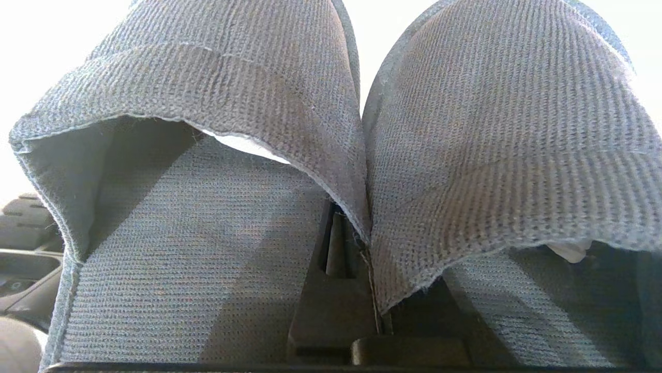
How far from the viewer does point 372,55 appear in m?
0.38
